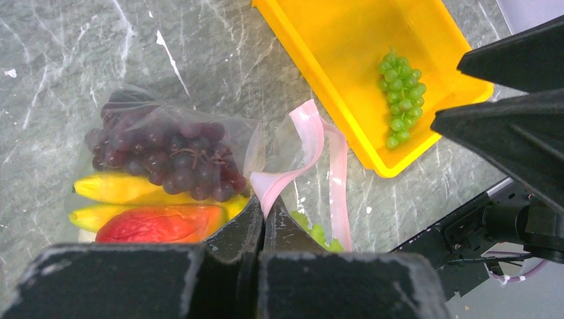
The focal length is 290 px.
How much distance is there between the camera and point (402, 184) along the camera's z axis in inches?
17.98

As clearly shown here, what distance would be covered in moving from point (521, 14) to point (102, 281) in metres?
0.78

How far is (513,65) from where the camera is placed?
177 millimetres

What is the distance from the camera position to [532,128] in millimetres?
131

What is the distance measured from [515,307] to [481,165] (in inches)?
9.67

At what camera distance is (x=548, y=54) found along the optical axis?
0.17 m

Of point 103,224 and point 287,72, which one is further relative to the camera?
point 287,72

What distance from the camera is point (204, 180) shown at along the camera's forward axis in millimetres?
260

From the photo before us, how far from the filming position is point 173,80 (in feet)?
1.27

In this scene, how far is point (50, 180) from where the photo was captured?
343 millimetres

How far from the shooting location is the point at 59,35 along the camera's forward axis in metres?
0.36

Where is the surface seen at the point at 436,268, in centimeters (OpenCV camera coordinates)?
(24.7, 17.0, 45.3)

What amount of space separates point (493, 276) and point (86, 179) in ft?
1.98

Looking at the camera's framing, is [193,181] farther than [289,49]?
No

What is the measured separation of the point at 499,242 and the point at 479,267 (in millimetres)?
52

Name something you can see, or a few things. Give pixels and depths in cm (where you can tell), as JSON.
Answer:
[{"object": "green grapes", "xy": [399, 100], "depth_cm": 43.3}, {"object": "zip-top bag", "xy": [254, 153]}, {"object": "table", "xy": [80, 54], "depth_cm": 36.3}, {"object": "red-orange fruit", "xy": [156, 225], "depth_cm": 24.0}, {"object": "yellow tray", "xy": [333, 40], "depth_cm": 44.9}, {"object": "pink zipper", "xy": [308, 133], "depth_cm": 16.8}]

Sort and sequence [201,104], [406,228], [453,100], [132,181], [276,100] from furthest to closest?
[453,100] > [406,228] > [276,100] > [201,104] > [132,181]

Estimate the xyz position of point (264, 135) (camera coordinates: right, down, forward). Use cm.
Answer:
(-2.4, -3.7, 41.0)
